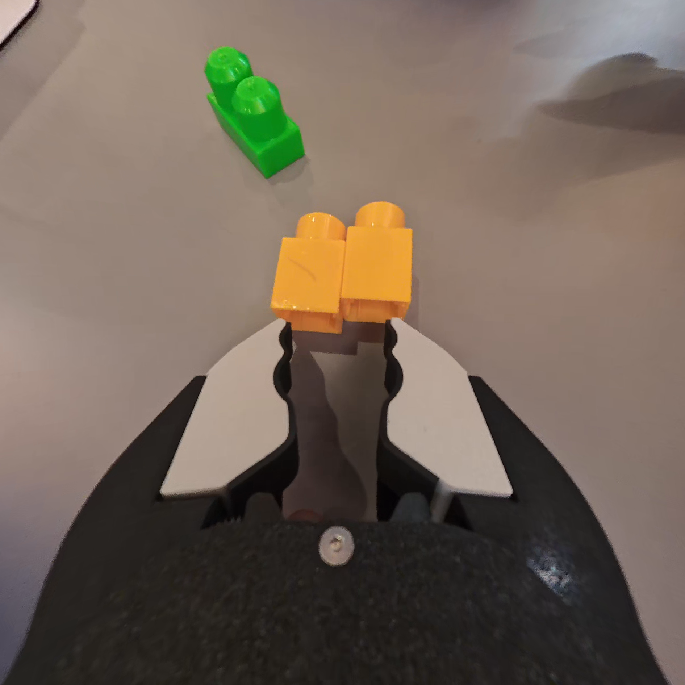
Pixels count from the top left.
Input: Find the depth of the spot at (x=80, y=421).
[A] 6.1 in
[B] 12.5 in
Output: A
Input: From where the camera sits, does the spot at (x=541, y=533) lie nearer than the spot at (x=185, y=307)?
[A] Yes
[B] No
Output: A
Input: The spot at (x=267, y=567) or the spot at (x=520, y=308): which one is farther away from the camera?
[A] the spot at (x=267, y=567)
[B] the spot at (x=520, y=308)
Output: B
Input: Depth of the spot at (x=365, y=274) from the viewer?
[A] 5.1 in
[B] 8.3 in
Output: A
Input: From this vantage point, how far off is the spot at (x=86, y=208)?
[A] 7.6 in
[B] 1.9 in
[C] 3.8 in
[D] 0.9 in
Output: A
